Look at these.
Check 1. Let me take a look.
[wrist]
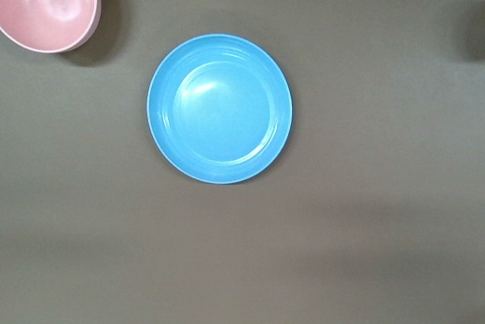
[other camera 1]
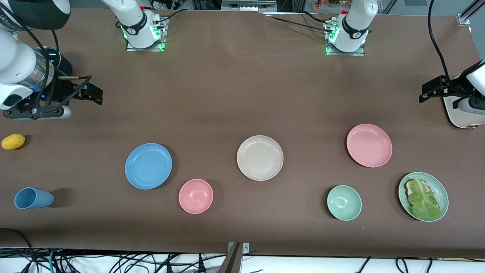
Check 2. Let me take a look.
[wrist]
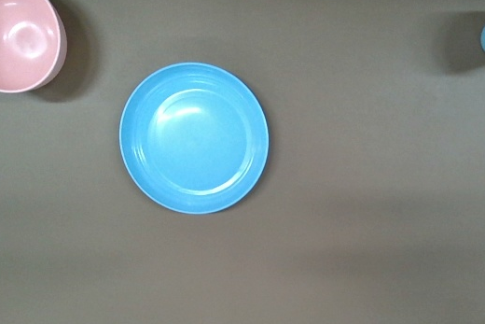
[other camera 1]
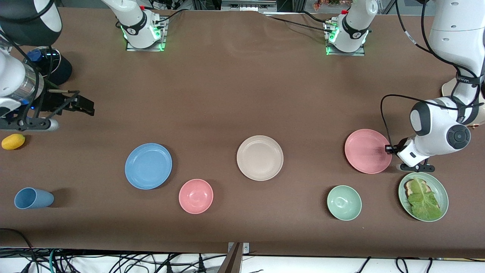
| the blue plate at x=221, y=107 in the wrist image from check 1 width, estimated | 20 cm. |
